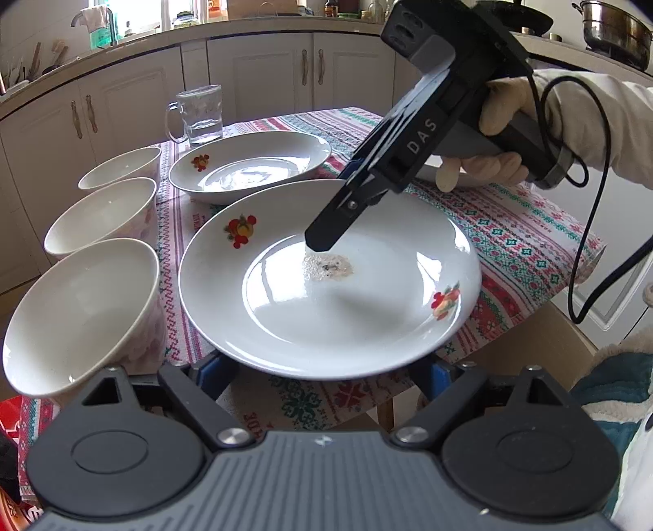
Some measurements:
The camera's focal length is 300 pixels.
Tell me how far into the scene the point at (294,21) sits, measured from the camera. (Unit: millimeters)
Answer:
773
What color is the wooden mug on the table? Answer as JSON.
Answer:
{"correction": "The mug is clear glass, not wooden", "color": "clear"}
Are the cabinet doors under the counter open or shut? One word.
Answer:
Shut
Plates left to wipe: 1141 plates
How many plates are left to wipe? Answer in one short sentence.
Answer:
There are 1141 plates left to wipe.
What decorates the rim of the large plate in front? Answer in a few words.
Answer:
Red and yellow fruit motifs
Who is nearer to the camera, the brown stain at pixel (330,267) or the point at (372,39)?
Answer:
brown stain at pixel (330,267)
